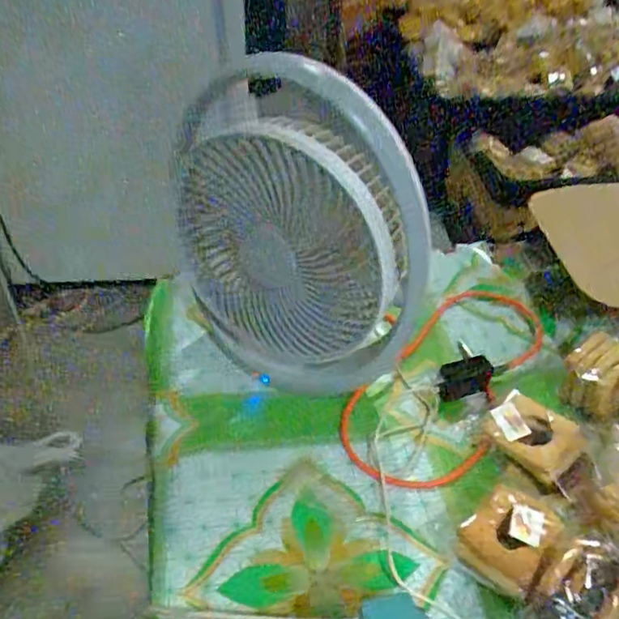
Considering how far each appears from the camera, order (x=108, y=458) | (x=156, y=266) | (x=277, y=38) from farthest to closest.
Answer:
(x=156, y=266) > (x=108, y=458) > (x=277, y=38)

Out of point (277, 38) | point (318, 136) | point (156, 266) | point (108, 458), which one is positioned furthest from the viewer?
point (156, 266)

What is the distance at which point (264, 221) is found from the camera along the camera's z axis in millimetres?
492

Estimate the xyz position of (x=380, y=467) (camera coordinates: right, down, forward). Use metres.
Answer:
(0.062, 0.139, 0.517)

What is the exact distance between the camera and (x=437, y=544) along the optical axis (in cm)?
46.6

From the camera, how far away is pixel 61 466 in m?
0.47

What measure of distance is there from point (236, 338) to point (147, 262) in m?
0.12

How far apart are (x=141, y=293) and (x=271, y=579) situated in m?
0.32

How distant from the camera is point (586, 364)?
1.802ft

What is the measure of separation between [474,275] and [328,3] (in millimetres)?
437

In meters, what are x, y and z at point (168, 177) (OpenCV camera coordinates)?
(-0.109, -0.101, 0.453)

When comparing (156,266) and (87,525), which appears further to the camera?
(156,266)

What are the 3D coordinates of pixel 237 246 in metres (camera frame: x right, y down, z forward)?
(-0.065, -0.057, 0.531)

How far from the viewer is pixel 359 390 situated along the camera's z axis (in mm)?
564

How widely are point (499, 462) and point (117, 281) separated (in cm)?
41.0

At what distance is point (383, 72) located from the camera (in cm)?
53.8

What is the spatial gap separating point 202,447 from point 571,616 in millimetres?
302

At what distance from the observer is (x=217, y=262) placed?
0.55 m

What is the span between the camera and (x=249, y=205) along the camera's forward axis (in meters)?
0.48

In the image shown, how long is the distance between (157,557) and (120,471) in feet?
0.26

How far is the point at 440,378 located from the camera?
579 mm

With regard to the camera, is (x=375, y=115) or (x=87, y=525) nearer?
(x=375, y=115)

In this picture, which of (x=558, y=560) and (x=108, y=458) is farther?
(x=108, y=458)
